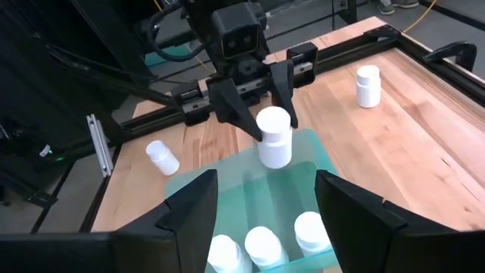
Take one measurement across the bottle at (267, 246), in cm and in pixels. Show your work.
Physical span ≈ 3.7 cm
Edges: (250, 256), (279, 240)
Span in the image = sqrt((279 - 250)^2 + (256 - 240)^2) = 33 px
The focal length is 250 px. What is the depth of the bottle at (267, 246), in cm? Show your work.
Distance = focal length * physical span / span in the image = 250 * 3.7 / 33 = 28.0 cm
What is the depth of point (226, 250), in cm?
28.1
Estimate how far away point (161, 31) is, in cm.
107.3
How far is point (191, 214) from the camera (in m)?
0.070
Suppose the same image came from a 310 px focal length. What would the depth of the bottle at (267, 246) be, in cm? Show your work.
Distance = focal length * physical span / span in the image = 310 * 3.7 / 33 = 34.8 cm
